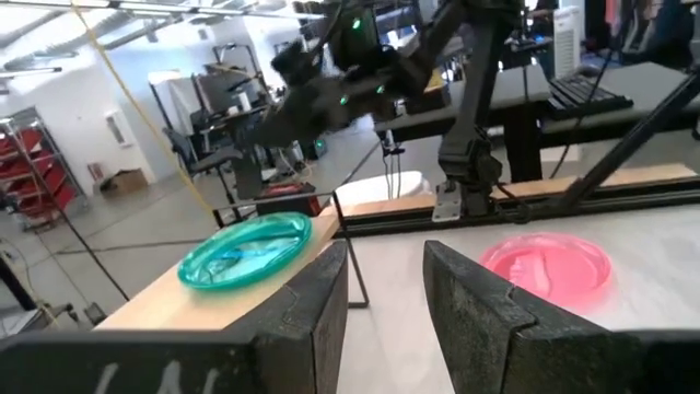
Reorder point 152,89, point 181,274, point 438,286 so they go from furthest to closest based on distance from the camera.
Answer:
point 152,89 → point 181,274 → point 438,286

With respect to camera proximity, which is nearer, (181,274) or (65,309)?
(181,274)

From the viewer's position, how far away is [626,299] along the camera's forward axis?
39.5 cm

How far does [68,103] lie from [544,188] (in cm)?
601.7

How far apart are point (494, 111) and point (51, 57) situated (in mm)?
5907

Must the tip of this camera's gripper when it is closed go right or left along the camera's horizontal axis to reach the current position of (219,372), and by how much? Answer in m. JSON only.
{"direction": "left", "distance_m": 0.023}

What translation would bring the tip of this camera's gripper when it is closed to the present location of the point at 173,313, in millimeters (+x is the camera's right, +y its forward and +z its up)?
(-184, 232, -91)

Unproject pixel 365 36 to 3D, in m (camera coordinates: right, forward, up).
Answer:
(0.016, 0.439, 0.204)

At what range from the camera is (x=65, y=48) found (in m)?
4.586

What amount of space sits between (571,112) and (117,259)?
372.0cm

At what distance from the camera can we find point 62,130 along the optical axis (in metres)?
4.793

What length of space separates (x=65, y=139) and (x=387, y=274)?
19.401 ft

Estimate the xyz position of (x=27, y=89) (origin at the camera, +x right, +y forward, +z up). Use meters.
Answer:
(-4.232, 4.565, 1.447)

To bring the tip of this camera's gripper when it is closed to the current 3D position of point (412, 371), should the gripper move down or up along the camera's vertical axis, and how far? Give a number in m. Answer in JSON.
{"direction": "down", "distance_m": 0.168}

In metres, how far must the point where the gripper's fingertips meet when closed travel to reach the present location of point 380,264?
0.502

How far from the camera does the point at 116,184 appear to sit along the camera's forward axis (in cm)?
506.4

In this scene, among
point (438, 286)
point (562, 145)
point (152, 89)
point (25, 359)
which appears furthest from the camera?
point (152, 89)

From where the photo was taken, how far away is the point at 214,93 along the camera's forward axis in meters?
3.705

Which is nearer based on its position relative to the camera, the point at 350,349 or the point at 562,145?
the point at 350,349

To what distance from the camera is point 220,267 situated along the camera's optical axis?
0.394m

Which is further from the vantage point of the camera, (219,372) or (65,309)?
(65,309)

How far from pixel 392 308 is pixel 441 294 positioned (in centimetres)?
42.7

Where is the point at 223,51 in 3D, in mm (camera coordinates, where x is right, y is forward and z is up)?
(-1768, 4816, 2029)

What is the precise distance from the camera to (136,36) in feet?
15.018

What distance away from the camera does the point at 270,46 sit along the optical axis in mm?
4909

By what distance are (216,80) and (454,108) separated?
11.259ft

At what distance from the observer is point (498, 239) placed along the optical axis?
1.891 feet
